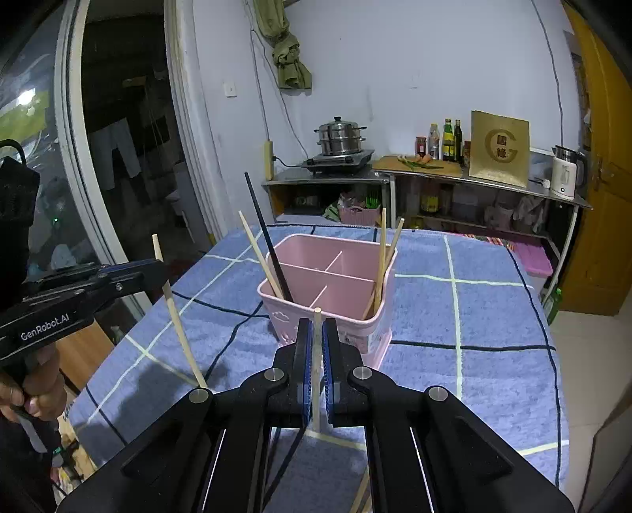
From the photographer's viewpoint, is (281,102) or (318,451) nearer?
(318,451)

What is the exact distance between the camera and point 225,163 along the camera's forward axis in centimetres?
111.3

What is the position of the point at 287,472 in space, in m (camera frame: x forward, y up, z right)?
(0.186, -0.219, -0.028)

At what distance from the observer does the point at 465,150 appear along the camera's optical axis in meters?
1.085

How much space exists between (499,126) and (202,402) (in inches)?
46.22

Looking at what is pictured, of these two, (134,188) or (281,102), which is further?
(134,188)

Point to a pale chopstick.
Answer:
[317, 314]

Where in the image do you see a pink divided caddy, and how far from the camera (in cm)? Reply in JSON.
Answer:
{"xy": [328, 276], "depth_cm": 27.4}

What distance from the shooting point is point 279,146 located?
1.404m

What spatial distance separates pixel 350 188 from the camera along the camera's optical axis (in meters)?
1.273

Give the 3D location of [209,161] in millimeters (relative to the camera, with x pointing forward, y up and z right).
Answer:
(1078, 524, -531)

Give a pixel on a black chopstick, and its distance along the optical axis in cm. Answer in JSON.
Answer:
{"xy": [268, 241], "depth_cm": 28.9}

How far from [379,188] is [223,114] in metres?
0.897

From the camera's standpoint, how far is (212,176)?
1.115m

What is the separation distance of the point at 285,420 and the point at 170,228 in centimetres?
351.6

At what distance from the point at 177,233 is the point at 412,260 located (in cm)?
303.6

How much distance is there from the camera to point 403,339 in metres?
0.314

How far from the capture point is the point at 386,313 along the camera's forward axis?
270 millimetres

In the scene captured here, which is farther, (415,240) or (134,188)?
(134,188)

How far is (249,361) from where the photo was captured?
0.320 m
